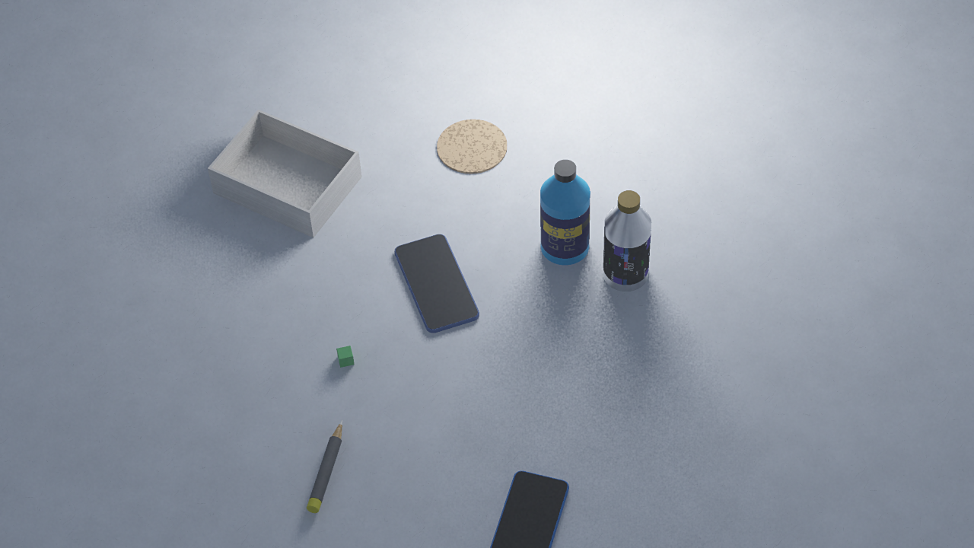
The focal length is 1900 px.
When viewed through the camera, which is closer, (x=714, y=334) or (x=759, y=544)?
(x=759, y=544)

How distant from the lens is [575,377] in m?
2.539

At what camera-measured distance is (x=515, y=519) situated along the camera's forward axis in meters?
2.400

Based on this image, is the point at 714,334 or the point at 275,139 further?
the point at 275,139

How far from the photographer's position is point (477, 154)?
2.781m

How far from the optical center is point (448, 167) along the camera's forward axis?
9.091 feet

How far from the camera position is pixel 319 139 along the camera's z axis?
9.008ft

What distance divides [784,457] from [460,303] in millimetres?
489

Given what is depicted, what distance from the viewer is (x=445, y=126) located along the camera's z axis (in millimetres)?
2821

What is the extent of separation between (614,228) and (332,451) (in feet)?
1.563

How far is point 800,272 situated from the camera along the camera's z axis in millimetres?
2636

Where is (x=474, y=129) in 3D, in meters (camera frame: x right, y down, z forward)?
(-0.019, -0.213, 2.810)

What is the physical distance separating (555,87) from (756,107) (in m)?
0.301

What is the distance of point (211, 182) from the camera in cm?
273.4

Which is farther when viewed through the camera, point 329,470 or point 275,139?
point 275,139

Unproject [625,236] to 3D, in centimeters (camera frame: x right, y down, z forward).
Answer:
(18.5, -5.0, 253.3)

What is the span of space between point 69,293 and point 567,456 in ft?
2.430
